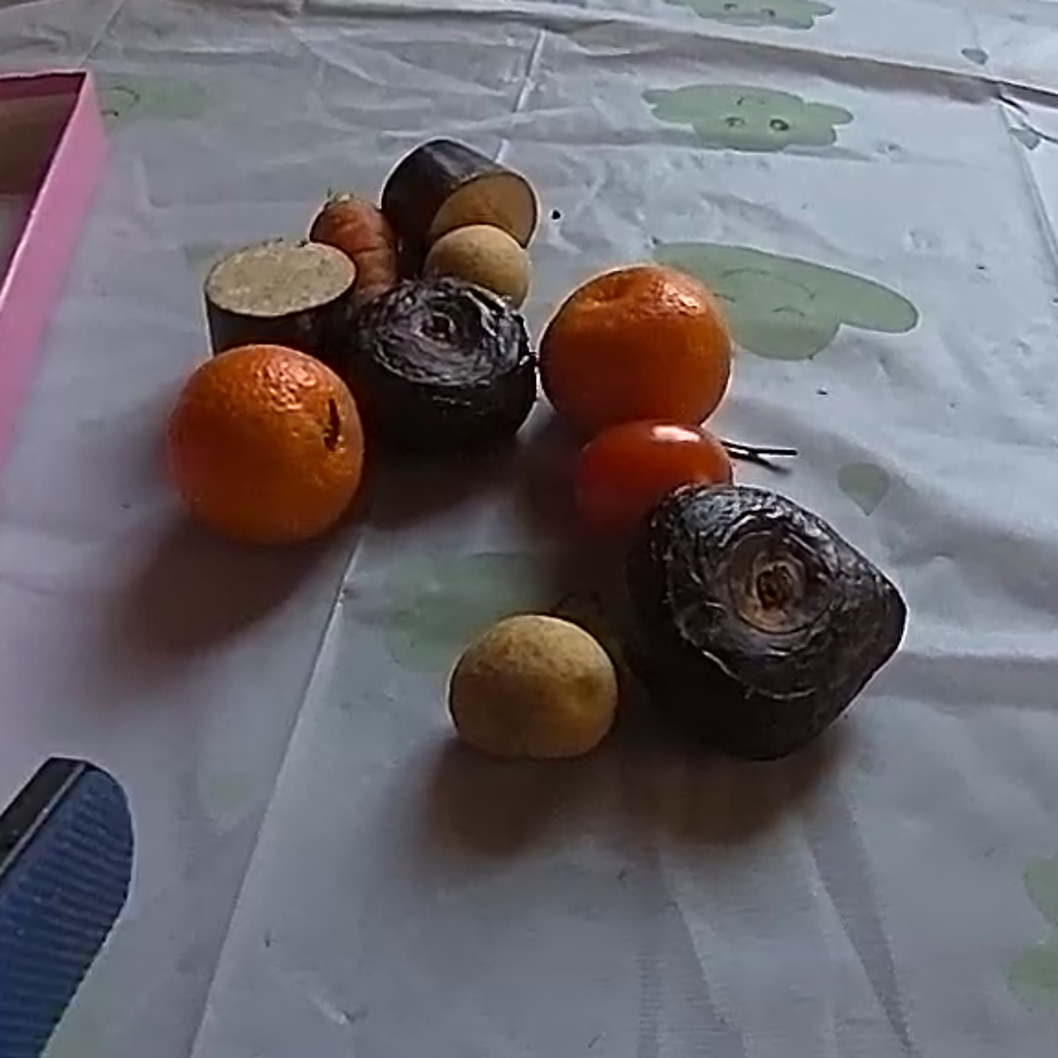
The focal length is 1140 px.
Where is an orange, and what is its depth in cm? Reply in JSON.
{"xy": [266, 434], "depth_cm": 20.1}
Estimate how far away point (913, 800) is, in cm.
18.4
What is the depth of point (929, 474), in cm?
24.5
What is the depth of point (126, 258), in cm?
28.9
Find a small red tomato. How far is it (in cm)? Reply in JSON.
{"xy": [634, 467], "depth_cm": 21.3}
